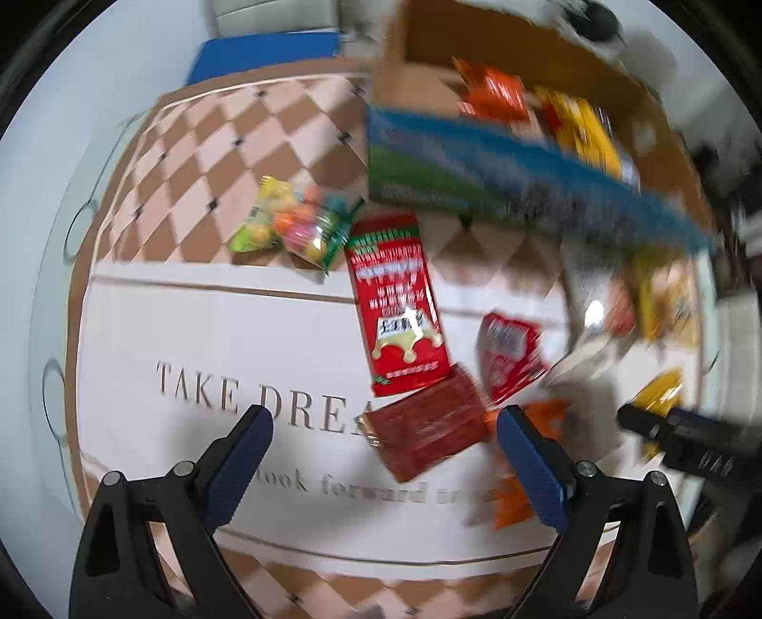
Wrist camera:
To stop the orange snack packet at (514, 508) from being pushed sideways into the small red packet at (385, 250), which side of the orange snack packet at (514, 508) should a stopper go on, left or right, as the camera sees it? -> Left.
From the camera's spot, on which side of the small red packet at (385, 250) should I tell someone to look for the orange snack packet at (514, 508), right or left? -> Right.
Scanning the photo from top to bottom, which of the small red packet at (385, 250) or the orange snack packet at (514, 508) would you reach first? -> The small red packet.
